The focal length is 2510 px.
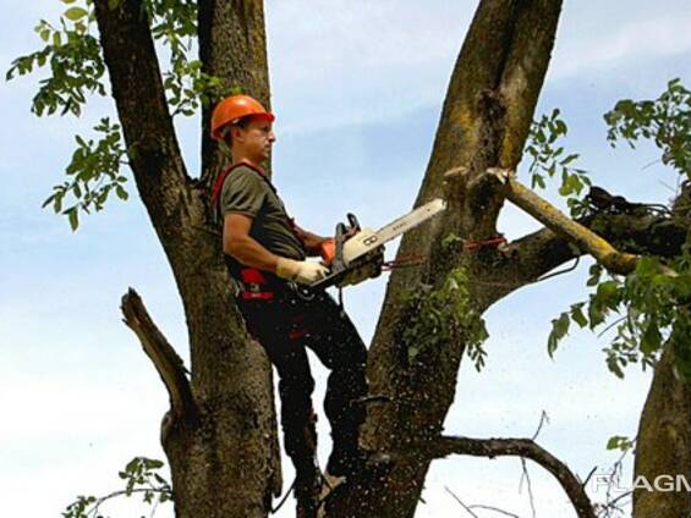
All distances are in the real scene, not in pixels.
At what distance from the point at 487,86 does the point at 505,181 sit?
2.94 ft

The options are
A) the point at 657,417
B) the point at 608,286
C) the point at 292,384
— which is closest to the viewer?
the point at 608,286

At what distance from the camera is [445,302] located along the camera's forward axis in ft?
34.4

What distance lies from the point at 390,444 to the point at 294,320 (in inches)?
37.4

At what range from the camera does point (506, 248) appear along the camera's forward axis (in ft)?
38.1

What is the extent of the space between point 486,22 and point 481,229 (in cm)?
124

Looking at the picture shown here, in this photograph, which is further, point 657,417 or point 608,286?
point 657,417

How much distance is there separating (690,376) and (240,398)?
2.67 m

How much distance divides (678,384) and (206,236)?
10.0ft

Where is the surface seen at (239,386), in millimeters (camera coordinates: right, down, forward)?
(-455, 546, 10736)

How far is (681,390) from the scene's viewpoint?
41.8 feet

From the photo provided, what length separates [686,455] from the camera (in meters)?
12.6

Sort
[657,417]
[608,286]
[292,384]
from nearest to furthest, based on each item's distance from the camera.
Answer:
[608,286] < [292,384] < [657,417]

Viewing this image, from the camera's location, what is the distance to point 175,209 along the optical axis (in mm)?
10890

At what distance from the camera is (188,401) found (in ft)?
35.2

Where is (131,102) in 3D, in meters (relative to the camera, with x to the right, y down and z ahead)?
(-0.92, -0.67, 10.76)

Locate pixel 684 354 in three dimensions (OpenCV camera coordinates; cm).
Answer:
(115, 33, 854)

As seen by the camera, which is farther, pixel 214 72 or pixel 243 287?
pixel 214 72

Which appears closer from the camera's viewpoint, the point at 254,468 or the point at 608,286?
the point at 608,286

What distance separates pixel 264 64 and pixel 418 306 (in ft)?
5.91

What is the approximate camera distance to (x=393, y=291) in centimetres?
1107

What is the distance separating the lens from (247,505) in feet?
34.6

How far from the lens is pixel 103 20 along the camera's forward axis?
10831mm
